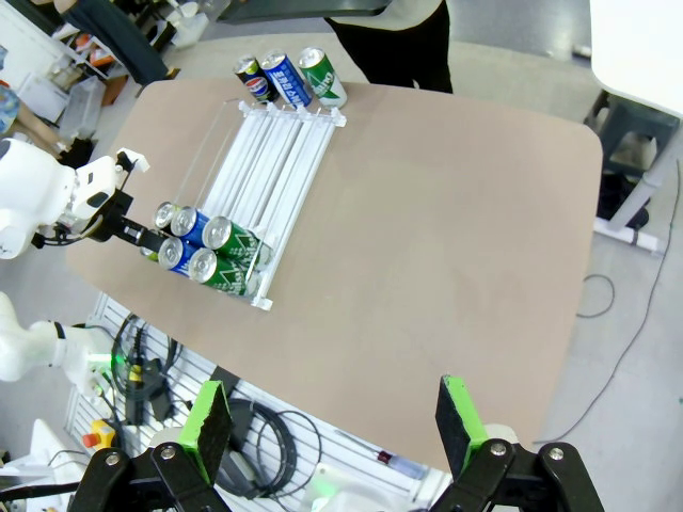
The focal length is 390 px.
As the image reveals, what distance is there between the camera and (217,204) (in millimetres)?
734

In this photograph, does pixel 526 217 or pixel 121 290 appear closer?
pixel 526 217

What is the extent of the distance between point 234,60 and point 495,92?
1616 mm

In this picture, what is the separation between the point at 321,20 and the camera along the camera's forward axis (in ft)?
6.694

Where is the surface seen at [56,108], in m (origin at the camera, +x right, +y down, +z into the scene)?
(-2.842, -1.553, 2.880)

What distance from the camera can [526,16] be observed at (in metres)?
1.629

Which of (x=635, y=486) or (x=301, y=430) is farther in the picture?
(x=635, y=486)

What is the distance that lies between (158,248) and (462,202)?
0.492m

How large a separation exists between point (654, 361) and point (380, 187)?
1.338m

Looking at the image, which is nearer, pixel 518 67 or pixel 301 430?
pixel 301 430

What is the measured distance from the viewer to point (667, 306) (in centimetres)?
114.6

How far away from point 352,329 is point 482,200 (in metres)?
0.285

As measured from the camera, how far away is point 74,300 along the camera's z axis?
2.204 meters

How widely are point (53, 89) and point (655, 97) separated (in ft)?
14.081

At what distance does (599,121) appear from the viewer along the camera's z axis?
1365 millimetres

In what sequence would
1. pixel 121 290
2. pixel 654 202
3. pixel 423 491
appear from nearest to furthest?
1. pixel 423 491
2. pixel 121 290
3. pixel 654 202

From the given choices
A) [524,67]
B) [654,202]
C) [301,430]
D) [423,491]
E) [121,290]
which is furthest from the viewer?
[524,67]

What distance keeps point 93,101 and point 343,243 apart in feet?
10.075

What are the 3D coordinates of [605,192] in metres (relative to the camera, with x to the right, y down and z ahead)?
(1.041, -0.285, 1.272)

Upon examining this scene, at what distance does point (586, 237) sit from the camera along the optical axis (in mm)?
505

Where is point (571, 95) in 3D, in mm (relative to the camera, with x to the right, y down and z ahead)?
(1056, -780, 1453)

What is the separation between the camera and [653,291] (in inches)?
46.59

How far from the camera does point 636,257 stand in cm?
124.0
